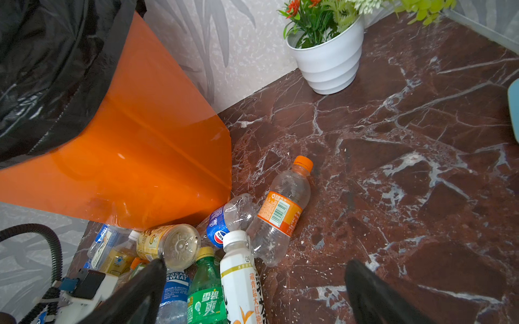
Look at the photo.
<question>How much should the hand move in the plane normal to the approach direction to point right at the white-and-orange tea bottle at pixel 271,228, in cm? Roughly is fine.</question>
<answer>The gripper should go 3 centimeters right and 10 centimeters down.</answer>
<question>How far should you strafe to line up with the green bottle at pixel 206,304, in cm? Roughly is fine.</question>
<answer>6 centimeters left, approximately.</answer>
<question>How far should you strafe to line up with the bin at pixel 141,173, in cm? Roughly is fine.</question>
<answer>14 centimeters left, approximately.</answer>
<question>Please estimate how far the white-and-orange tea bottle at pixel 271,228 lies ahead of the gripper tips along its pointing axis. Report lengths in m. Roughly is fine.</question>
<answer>Looks like 0.12 meters.</answer>
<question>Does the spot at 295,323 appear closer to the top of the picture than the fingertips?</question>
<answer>No.</answer>
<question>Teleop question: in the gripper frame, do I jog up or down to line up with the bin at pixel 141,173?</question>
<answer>For pointing at the bin at pixel 141,173, the required vertical shift in the tool frame is down.</answer>
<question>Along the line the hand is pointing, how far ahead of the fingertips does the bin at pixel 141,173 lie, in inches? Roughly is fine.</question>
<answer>6 inches from the fingertips.</answer>
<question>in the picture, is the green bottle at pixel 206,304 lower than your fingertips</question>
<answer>Yes.</answer>
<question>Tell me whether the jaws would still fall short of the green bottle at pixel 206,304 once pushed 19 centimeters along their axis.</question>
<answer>No</answer>
